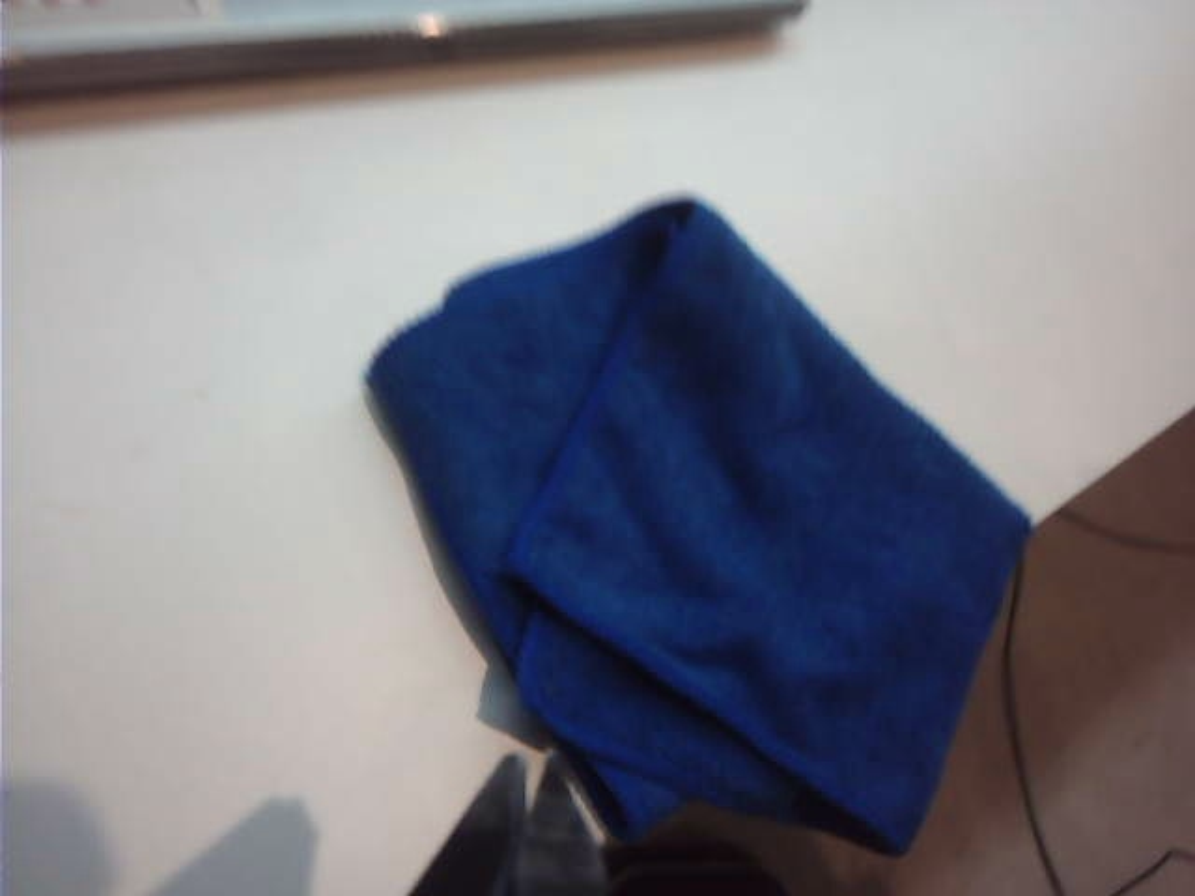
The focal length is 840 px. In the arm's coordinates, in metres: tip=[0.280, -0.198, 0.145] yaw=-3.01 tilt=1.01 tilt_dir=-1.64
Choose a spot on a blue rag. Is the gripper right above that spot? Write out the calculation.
Blue rag: pixel (736, 568)
Spot straight below the gripper: (404, 836)
Error right in the picture ≈ 0.081 m
Error up in the picture ≈ 0.070 m
Picture right, in the arm's axes = (cos(yaw), sin(yaw)) = (cos(-3.01), sin(-3.01)) = (-0.991, -0.131)
Picture up, in the arm's axes = (-sin(yaw), cos(yaw)) = (0.131, -0.991)
Move = error right * picture right + error up * picture up = 0.081 * (-0.991, -0.131) + 0.070 * (0.131, -0.991) = (-0.071, -0.080) m
Goal = tip + move = (0.280, -0.198) + (-0.071, -0.080) = (0.209, -0.278) m
Length of the move = sqrt((-0.071)^2 + (-0.080)^2) = 0.107 m
Lined up (within 0.02 m)? 0.107 >= 0.02, so no
